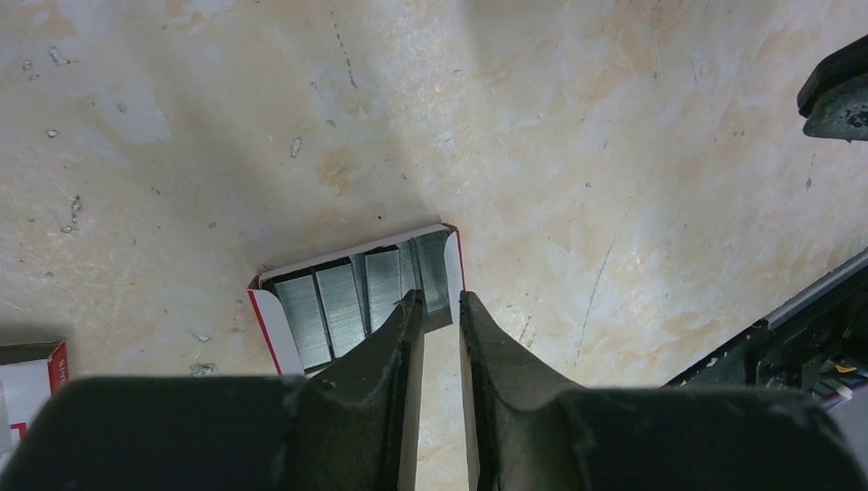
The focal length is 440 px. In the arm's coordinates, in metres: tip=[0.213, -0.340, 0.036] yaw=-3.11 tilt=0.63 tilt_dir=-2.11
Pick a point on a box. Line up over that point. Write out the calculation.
Box: at (327, 299)
Going straight down, the gripper lands at: (426, 285)
Offset right in the picture: about -0.035 m
Offset up in the picture: about 0.000 m
Picture right, in the arm's axes = (cos(yaw), sin(yaw)) = (cos(-3.11), sin(-3.11)) = (-1.000, -0.032)
Picture up, in the arm's axes = (-sin(yaw), cos(yaw)) = (0.032, -1.000)
Move = offset right * picture right + offset up * picture up = -0.035 * (-1.000, -0.032) + 0.000 * (0.032, -1.000) = (0.035, 0.001) m
Target = tip + move = (0.213, -0.340) + (0.035, 0.001) = (0.248, -0.339) m
Length of the move = sqrt(0.035^2 + 0.001^2) = 0.035 m
Lined up before the move (within 0.02 m)? 0.035 >= 0.02, so no
